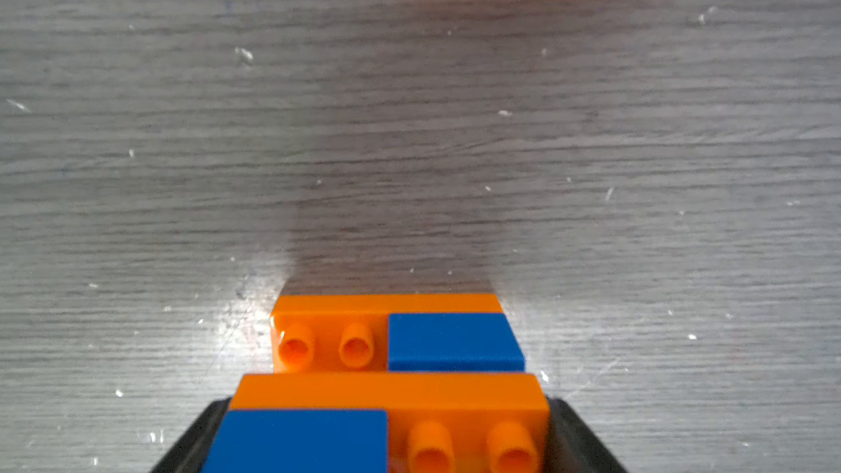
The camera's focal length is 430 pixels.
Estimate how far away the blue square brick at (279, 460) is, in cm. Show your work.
Physical size ≈ 3.2 cm
Opposite edges: (206, 460), (387, 460)
Apparent size = 387 - 206 = 181 px
Distance from the camera = focal length · physical size / apparent size = 430 · 3.2 / 181 = 7.6 cm
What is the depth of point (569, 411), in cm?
8.8
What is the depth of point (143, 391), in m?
0.132
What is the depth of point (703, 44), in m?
0.110
